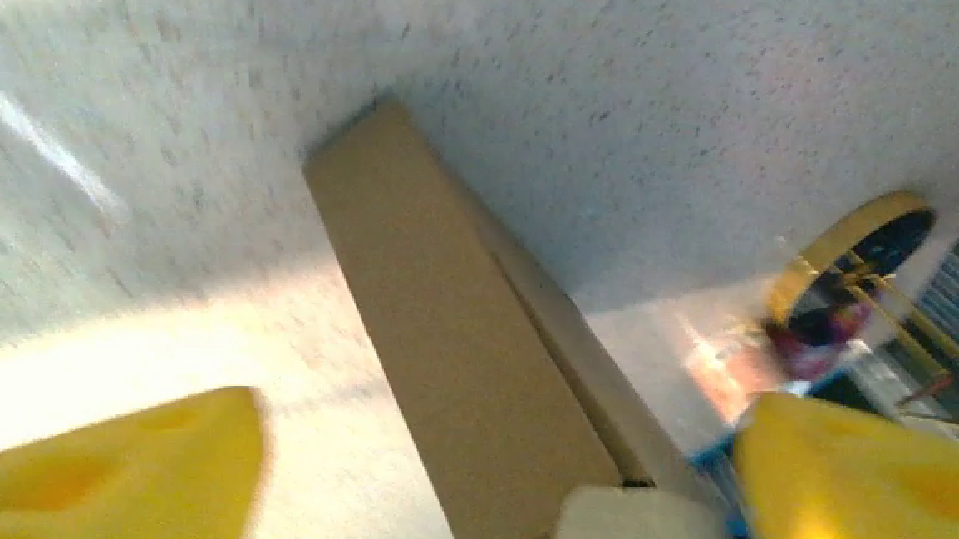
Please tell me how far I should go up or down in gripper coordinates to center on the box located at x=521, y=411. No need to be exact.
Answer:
down: 5cm
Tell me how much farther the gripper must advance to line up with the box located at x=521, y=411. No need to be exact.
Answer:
5cm
